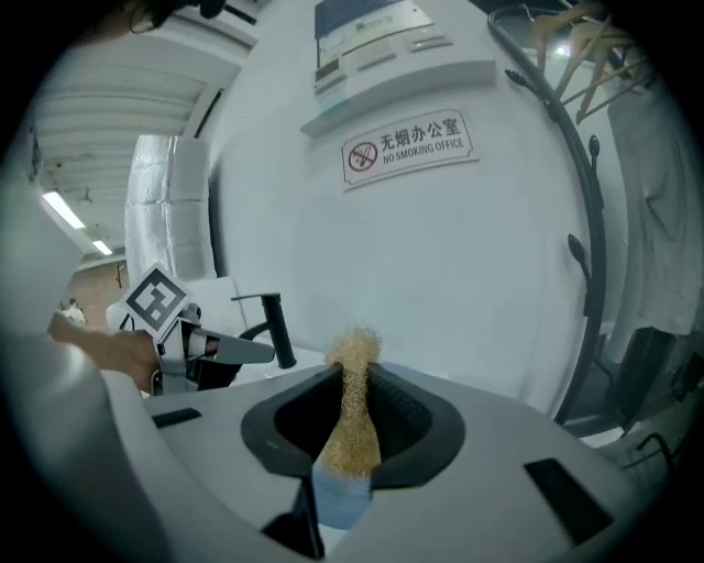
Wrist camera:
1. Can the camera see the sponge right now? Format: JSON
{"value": true}
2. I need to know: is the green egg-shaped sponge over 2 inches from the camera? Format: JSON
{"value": null}
